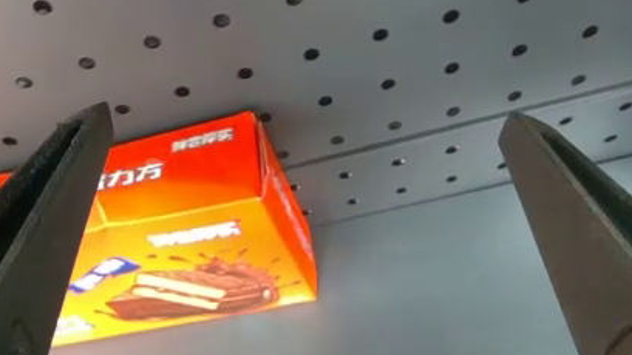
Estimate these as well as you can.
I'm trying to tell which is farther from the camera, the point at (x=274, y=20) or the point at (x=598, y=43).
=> the point at (x=598, y=43)
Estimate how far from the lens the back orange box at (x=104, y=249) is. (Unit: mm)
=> 188mm
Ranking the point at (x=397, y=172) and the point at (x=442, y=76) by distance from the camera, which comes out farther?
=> the point at (x=397, y=172)
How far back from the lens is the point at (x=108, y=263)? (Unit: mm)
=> 197mm
